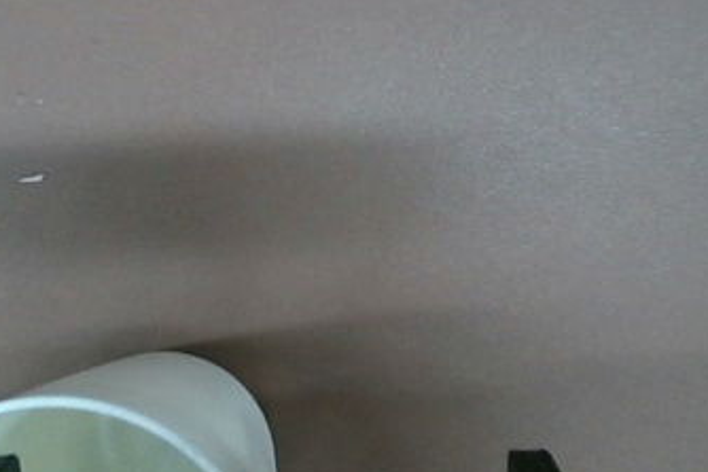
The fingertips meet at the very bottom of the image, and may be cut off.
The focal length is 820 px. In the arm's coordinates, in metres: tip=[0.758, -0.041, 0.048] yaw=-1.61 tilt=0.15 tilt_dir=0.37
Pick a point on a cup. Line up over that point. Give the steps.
Cup: at (147, 454)
Going straight down, the gripper lands at: (264, 464)
Gap right in the picture ≈ -0.037 m
Gap up in the picture ≈ -0.014 m
Picture right, in the arm's axes = (cos(yaw), sin(yaw)) = (cos(-1.61), sin(-1.61)) = (-0.039, -0.999)
Picture up, in the arm's axes = (-sin(yaw), cos(yaw)) = (0.999, -0.039)
Move = gap right * picture right + gap up * picture up = -0.037 * (-0.039, -0.999) + (-0.014) * (0.999, -0.039) = (-0.013, 0.038) m
Goal = tip + move = (0.758, -0.041) + (-0.013, 0.038) = (0.745, -0.003) m
Distance to move = sqrt((-0.013)^2 + 0.038^2) = 0.040 m
Lined up already (within 0.02 m)? 0.040 >= 0.02, so no
